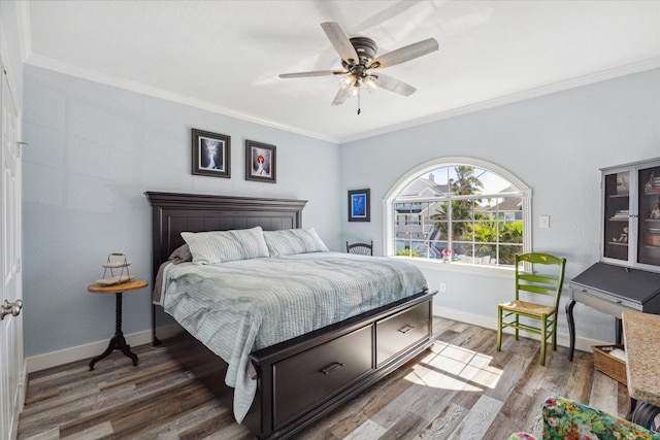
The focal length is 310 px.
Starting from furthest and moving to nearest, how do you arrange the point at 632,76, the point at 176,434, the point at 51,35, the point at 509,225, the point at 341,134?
the point at 341,134
the point at 509,225
the point at 632,76
the point at 51,35
the point at 176,434

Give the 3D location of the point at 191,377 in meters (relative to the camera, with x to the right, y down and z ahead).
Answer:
(-1.15, 1.30, 2.54)

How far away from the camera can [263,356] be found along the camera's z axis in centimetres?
170

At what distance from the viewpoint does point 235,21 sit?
2127 millimetres

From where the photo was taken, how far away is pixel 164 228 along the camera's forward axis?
3.24 metres

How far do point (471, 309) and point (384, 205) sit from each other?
1.83 metres

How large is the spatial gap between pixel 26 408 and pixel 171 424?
1070mm

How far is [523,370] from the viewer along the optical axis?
2.63 metres

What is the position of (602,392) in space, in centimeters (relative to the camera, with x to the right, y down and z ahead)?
(202, 128, 228)

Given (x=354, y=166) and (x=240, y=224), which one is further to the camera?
(x=354, y=166)

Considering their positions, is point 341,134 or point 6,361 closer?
point 6,361

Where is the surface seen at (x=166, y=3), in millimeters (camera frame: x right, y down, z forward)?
(-1041, -1379, 1959)

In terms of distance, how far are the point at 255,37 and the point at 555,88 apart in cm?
297

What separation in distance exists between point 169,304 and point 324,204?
288 centimetres

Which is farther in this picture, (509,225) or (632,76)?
(509,225)

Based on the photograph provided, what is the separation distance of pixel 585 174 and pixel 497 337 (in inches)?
71.2

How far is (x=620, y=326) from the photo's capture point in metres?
2.64

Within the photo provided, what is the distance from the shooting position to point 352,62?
7.35 ft

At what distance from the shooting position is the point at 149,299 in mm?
3244

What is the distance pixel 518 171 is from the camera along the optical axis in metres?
3.42

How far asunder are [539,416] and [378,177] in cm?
340

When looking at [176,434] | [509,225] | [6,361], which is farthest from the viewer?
[509,225]

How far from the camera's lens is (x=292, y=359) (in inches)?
71.6
